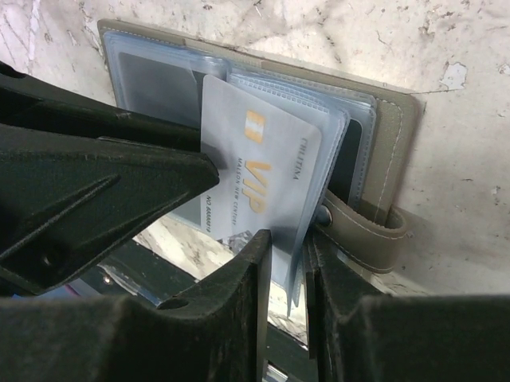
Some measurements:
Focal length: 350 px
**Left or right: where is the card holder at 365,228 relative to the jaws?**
right

